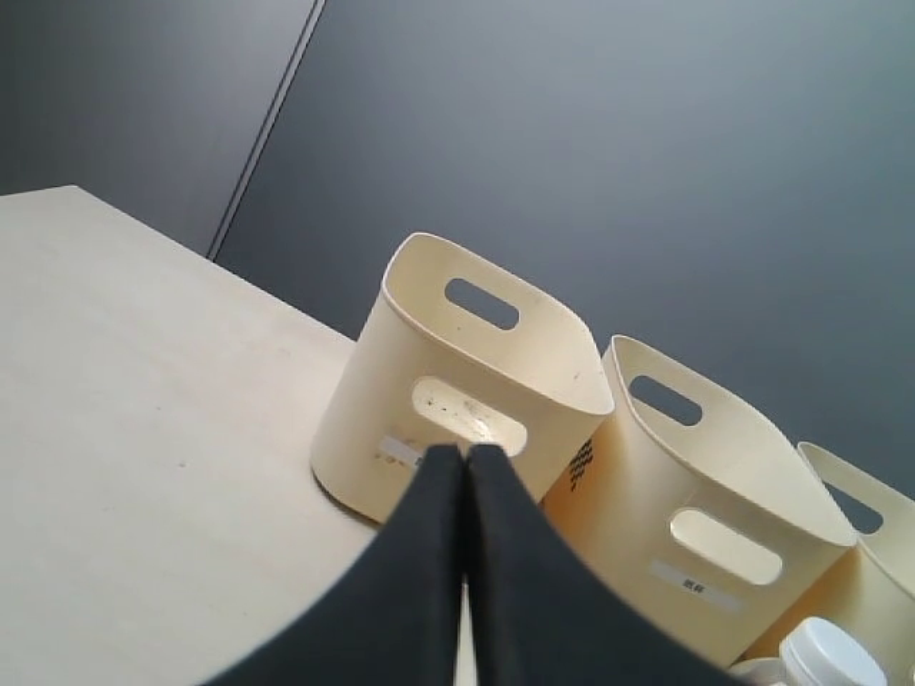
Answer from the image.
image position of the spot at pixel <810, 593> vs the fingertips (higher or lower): lower
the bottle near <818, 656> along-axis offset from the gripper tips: 12.8 centimeters
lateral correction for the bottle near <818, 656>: right
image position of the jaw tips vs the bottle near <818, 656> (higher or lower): higher
